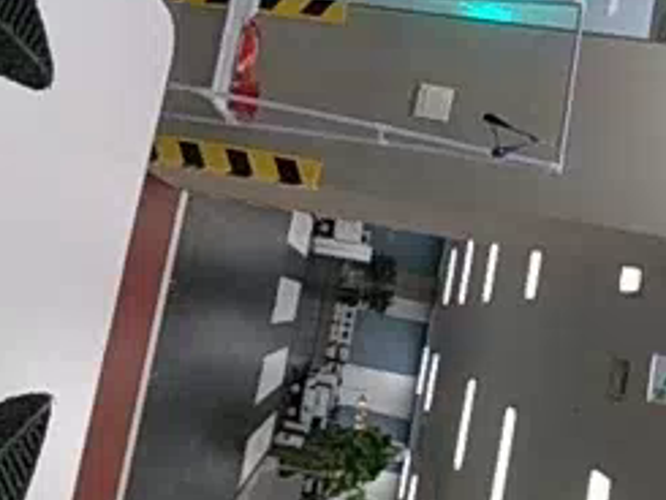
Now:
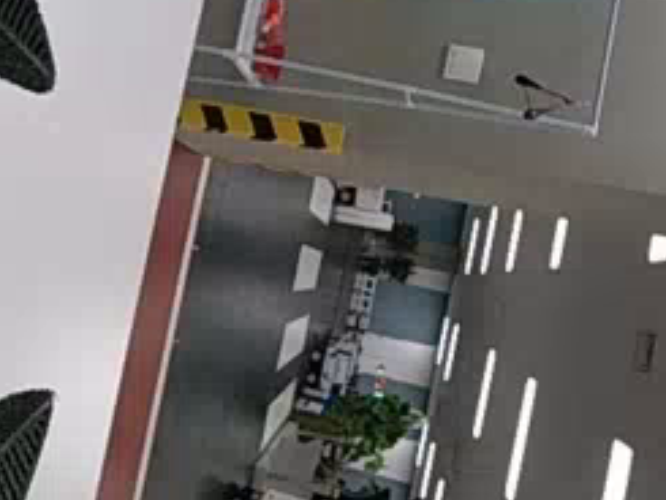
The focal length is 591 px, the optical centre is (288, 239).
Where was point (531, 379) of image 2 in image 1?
[511, 408]
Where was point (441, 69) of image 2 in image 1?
[412, 107]
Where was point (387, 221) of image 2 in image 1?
[366, 252]
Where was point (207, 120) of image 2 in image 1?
[185, 156]
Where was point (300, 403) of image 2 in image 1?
[280, 437]
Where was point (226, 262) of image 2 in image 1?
[205, 295]
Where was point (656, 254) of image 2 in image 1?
[626, 285]
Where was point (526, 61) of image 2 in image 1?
[494, 101]
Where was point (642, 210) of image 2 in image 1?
[611, 243]
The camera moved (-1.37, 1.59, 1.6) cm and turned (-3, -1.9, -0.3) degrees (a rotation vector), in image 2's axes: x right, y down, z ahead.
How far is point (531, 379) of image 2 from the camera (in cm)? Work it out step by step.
Same point in image 1: (511, 408)
Lens distortion: small
Corrected for the turn = (511, 408) rotated by (3, 1.9, 0.3) degrees = (530, 378)
Parallax in x = 530 − 531 = -1 px, too small to triangulate
Estimated depth ≈ 621.8 cm
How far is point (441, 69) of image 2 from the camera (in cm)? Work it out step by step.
Same point in image 1: (412, 107)
Lens distortion: small
Corrected for the turn = (412, 107) rotated by (3, 1.9, 0.3) degrees = (435, 74)
Parallax in x = 435 − 441 = -6 px, too small to triangulate
Estimated depth ≈ 204.9 cm
